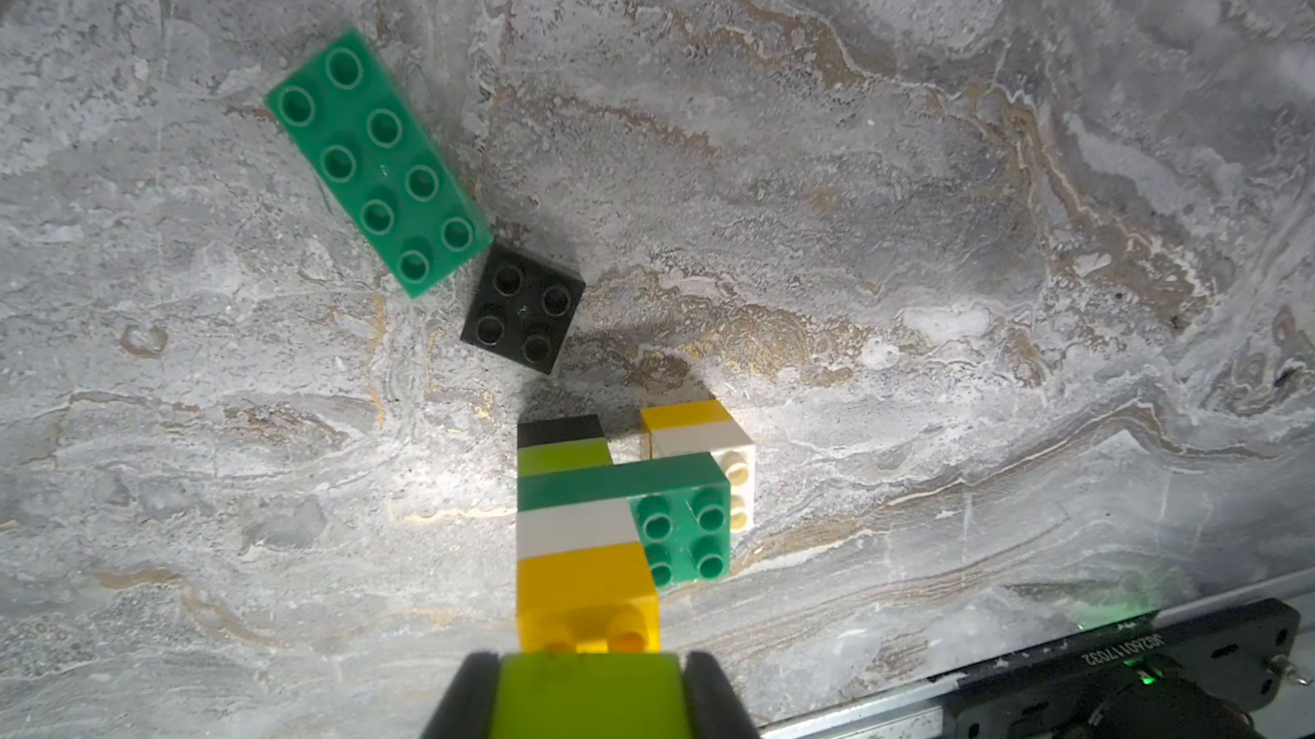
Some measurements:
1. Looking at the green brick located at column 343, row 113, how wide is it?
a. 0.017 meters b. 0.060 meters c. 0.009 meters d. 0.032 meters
d.
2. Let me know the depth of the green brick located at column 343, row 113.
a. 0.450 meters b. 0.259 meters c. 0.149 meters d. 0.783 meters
c.
